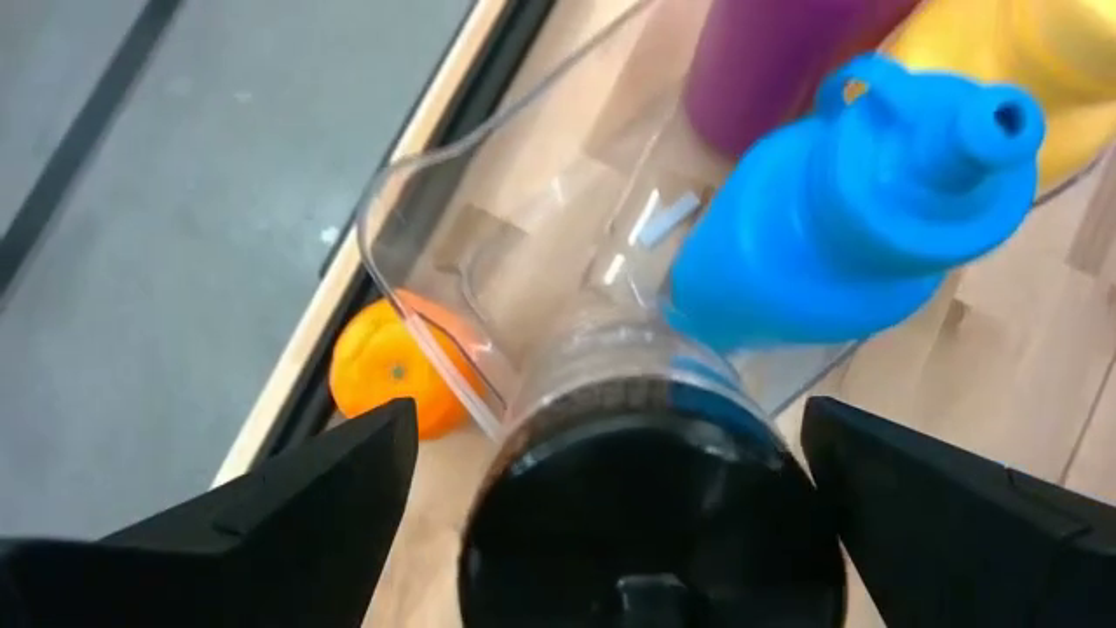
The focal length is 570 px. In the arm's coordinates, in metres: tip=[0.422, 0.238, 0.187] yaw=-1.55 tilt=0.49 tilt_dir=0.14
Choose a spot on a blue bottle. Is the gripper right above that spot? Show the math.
Blue bottle: at (881, 191)
Where the gripper would land: (615, 418)
Gap right in the picture ≈ 0.061 m
Gap up in the picture ≈ 0.049 m
Picture right, in the arm's axes = (cos(yaw), sin(yaw)) = (cos(-1.55), sin(-1.55)) = (0.021, -1.000)
Picture up, in the arm's axes = (-sin(yaw), cos(yaw)) = (1.000, 0.021)
Move = gap right * picture right + gap up * picture up = 0.061 * (0.021, -1.000) + 0.049 * (1.000, 0.021) = (0.050, -0.060) m
Goal = tip + move = (0.422, 0.238) + (0.050, -0.060) = (0.472, 0.178) m
Distance to move = sqrt(0.050^2 + (-0.060)^2) = 0.078 m
Lined up (within 0.02 m)? 0.078 >= 0.02, so no
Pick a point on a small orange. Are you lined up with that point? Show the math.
Small orange: at (381, 368)
Where the gripper would land: (615, 418)
Gap right in the picture ≈ -0.103 m
Gap up in the picture ≈ 0.016 m
Picture right, in the arm's axes = (cos(yaw), sin(yaw)) = (cos(-1.55), sin(-1.55)) = (0.021, -1.000)
Picture up, in the arm's axes = (-sin(yaw), cos(yaw)) = (1.000, 0.021)
Move = gap right * picture right + gap up * picture up = -0.103 * (0.021, -1.000) + 0.016 * (1.000, 0.021) = (0.014, 0.103) m
Goal = tip + move = (0.422, 0.238) + (0.014, 0.103) = (0.436, 0.341) m
Distance to move = sqrt(0.014^2 + 0.103^2) = 0.104 m
Lined up (within 0.02 m)? 0.104 >= 0.02, so no
